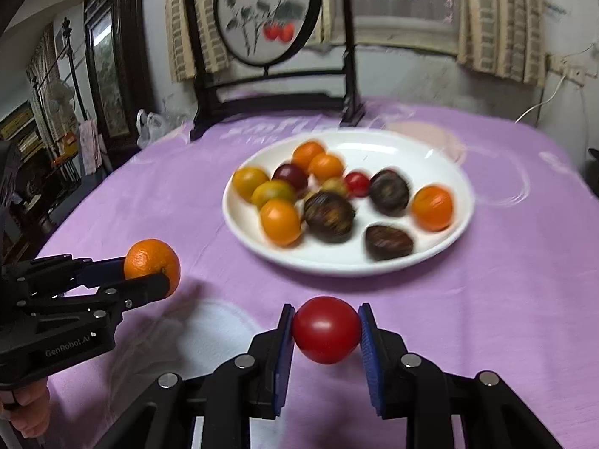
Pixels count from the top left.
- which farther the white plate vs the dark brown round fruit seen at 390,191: The white plate.
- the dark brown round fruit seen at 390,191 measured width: 3.7 cm.
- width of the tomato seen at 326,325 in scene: 2.9 cm.
